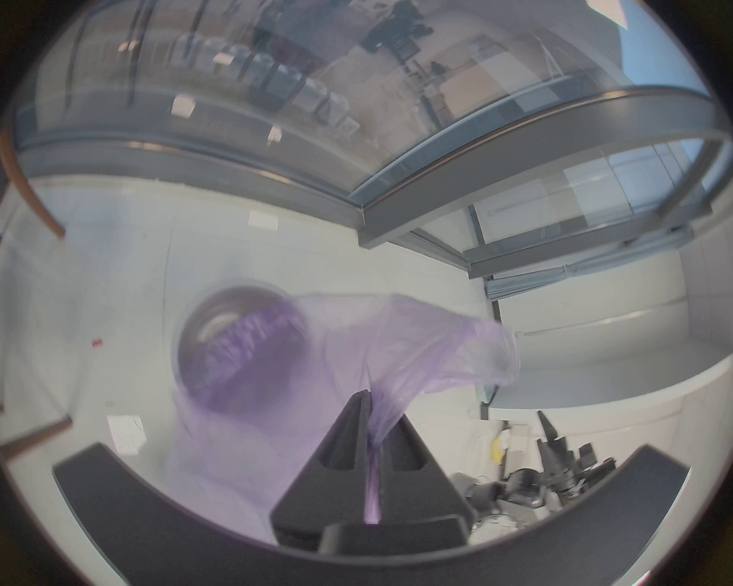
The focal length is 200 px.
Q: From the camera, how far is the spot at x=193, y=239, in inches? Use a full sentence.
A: The camera sees the spot at x=193, y=239 at a depth of 15.2 in.
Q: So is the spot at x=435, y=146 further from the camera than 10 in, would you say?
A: Yes.
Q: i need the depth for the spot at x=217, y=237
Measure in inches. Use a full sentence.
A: The distance from the camera to the spot at x=217, y=237 is 17.0 in.
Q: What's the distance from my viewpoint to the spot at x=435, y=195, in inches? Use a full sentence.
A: The distance between the lens and the spot at x=435, y=195 is 22.0 in.
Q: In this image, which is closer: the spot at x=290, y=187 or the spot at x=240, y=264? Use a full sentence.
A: From the camera's viewpoint, the closer of the spot at x=290, y=187 and the spot at x=240, y=264 is the spot at x=240, y=264.
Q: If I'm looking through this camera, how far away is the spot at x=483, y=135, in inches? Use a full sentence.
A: The camera is separated from the spot at x=483, y=135 by 16.8 in.
